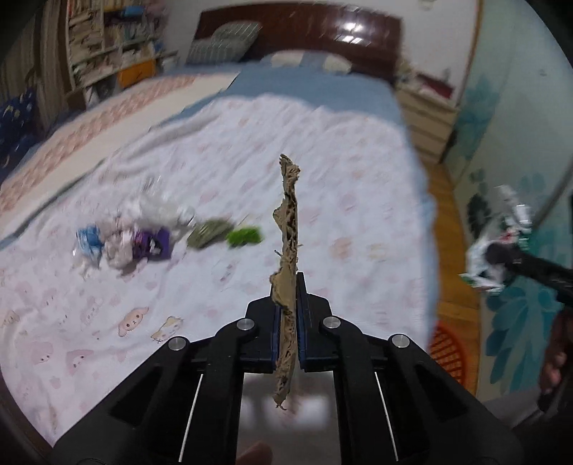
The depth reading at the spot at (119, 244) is 0.176 meters.
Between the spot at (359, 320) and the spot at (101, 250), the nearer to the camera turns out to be the spot at (359, 320).
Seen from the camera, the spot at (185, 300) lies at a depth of 0.167 meters.
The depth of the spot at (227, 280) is 0.189 meters.
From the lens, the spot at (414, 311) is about 0.165 meters away.
